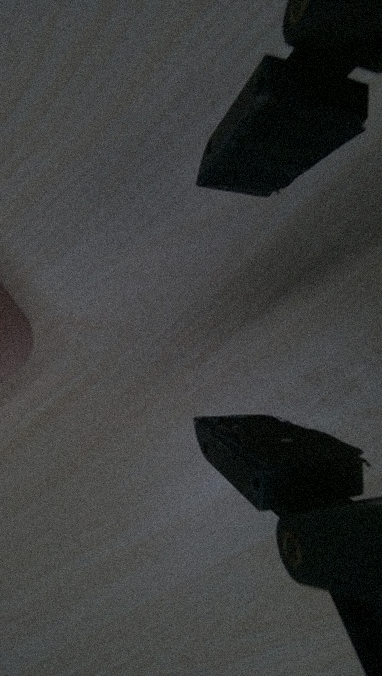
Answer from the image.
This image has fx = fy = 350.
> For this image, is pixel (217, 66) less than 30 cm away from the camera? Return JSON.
{"result": true}
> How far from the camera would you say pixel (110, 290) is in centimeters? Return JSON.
{"result_cm": 17.2}
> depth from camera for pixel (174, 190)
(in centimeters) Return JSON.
{"result_cm": 16.0}
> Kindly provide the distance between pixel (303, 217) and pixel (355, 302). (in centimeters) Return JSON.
{"result_cm": 4.4}
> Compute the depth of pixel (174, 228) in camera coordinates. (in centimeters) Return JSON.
{"result_cm": 16.2}
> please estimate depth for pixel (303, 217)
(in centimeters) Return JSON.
{"result_cm": 15.2}
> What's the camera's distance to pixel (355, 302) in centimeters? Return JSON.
{"result_cm": 15.3}
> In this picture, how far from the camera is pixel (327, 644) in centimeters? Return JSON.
{"result_cm": 17.5}
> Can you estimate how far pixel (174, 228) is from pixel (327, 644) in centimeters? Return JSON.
{"result_cm": 22.1}
